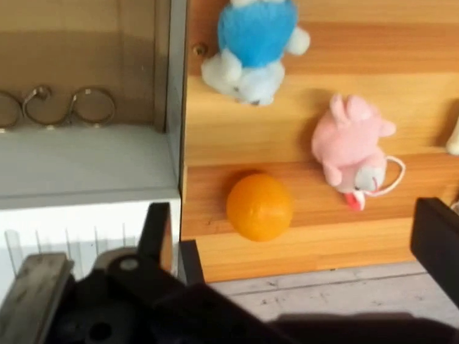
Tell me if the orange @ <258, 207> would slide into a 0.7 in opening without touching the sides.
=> no
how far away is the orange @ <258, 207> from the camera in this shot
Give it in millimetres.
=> about 275 mm
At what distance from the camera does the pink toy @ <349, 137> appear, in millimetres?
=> about 268 mm
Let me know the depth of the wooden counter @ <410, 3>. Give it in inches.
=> about 9.8 in
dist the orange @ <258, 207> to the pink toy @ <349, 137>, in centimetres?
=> about 6.9 cm
